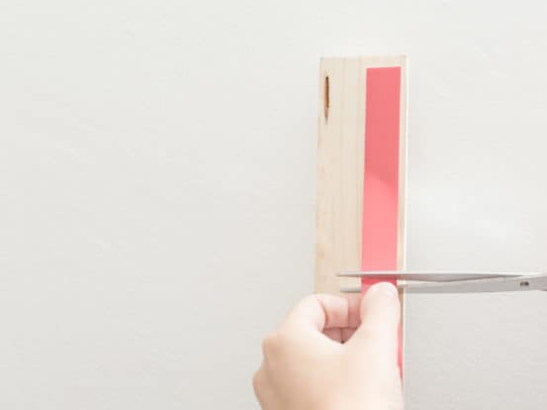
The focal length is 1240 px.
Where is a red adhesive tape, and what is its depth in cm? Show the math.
Location: (380, 175)
Edges: (383, 68), (401, 369)
Apparent span = √((401 - 383)² + (369 - 68)²) = 302 px
Real span ≈ 15.7 cm
Depth = focal length × real span / apparent span = 1240 × 15.7 / 302 = 64.5 cm
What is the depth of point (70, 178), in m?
0.727
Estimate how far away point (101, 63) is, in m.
0.718
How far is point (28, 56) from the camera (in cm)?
72.4
